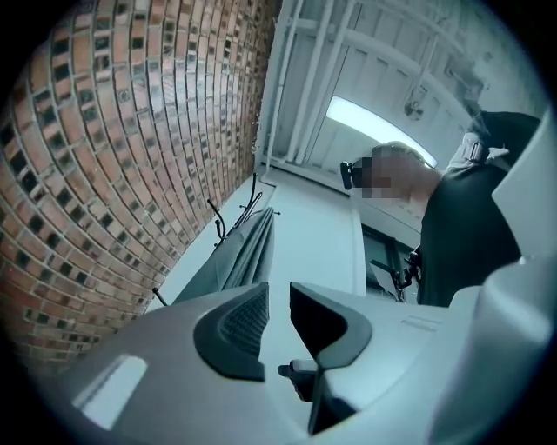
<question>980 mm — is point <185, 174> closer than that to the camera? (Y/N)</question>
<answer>Y</answer>
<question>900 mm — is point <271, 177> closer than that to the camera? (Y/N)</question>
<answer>N</answer>
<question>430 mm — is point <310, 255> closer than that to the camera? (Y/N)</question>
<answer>N</answer>
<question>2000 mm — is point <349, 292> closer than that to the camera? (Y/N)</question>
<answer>Y</answer>
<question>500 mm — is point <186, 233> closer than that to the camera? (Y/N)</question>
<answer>N</answer>
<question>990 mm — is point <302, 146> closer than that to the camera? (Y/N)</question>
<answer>N</answer>
